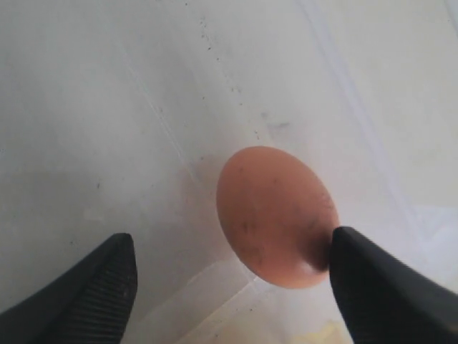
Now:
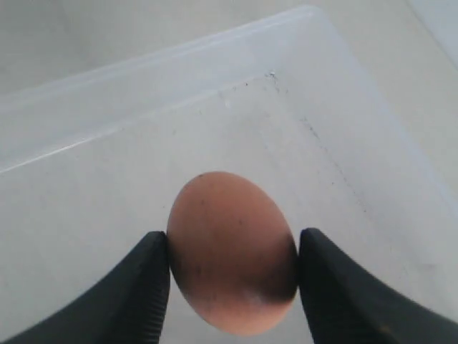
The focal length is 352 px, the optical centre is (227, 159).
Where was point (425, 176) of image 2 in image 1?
[319, 22]
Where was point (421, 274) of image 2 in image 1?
[291, 147]
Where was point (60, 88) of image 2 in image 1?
out of view
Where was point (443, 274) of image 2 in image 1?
[319, 149]
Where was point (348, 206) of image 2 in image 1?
[203, 48]
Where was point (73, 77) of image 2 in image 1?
out of view
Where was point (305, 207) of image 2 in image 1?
[130, 40]
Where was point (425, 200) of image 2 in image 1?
[313, 53]
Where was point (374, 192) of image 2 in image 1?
[244, 33]
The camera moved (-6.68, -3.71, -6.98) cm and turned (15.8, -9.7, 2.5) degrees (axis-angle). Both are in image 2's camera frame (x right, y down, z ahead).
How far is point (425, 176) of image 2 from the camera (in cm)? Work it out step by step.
In image 1: (319, 22)
Lens distortion: small
Without the rotation = (319, 22) rotated by (-15.8, 9.7, -2.5) degrees = (374, 116)
Parallax in y = 116 − 176 = -60 px
Pixels from centre = 116 − 159 = -43 px
Depth = (focal length × move down − pixels from centre × move ahead) / parallax = (352 × (-3.71) − (-43) × (-6.98)) / (-60) = (-1305.92 − 300.14) / (-60) = -1606.06 / (-60) = 26.8 cm
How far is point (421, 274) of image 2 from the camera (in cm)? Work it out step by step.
In image 1: (291, 147)
Lens distortion: small
Without the rotation = (291, 147) rotated by (-15.8, 9.7, -2.5) degrees = (360, 243)
Parallax in x = 360 − 421 = -61 px
Pixels from centre = 360 − 227 = 133 px
Depth = (focal length × move right − pixels from centre × move ahead) / parallax = (352 × (-6.68) − 133 × (-6.98)) / (-61) = (-2351.36 − (-928.34)) / (-61) = -1423.02 / (-61) = 23.3 cm
